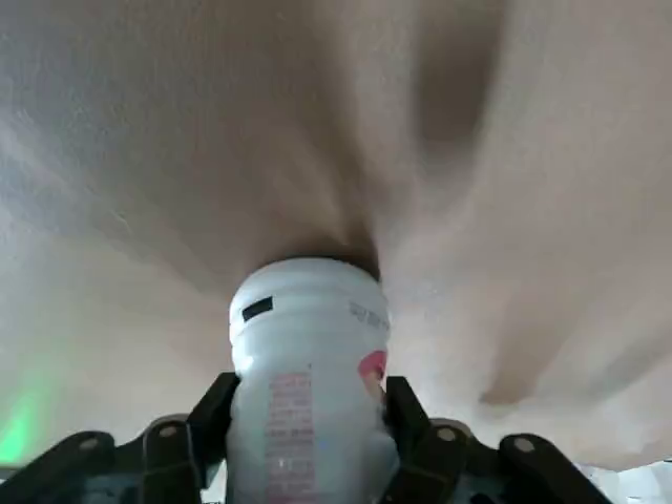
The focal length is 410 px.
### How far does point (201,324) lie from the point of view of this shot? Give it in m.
0.186

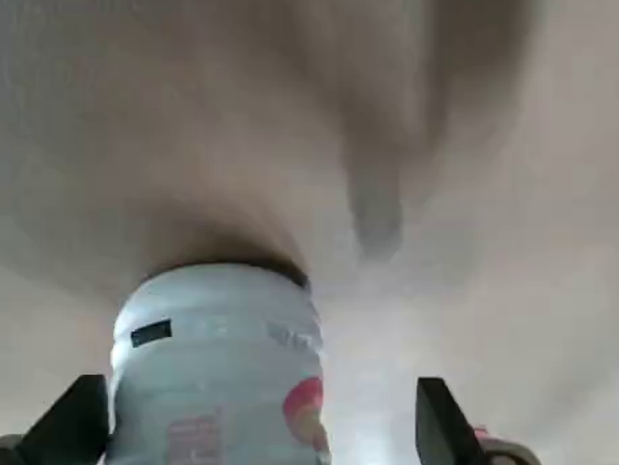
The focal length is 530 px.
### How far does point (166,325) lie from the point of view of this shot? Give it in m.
0.135

